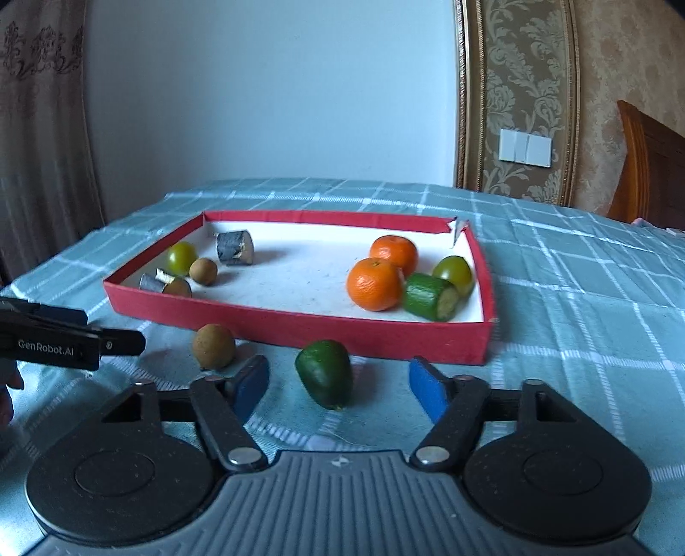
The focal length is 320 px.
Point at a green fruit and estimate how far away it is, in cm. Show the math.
Pixel: (324, 367)
Endpoints: (314, 342), (341, 407)
Size in pixels = √((341 − 314)² + (407 − 342)²) = 70 px
True size ≈ 3.8 cm
Depth = focal length × true size ÷ size in pixels = 320 × 3.8 ÷ 70 = 17.4 cm
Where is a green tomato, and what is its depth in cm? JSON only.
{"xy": [453, 269], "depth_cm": 23.8}
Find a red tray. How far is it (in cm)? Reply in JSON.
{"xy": [291, 300], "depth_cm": 25.7}
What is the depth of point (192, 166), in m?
0.87
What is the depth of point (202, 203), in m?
0.55
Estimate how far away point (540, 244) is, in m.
0.36
